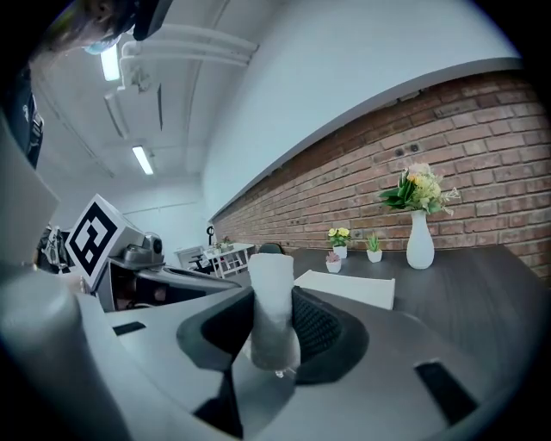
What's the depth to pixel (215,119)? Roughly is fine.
6 feet
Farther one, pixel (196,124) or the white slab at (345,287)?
Pixel (196,124)
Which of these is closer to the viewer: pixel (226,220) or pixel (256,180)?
Pixel (256,180)
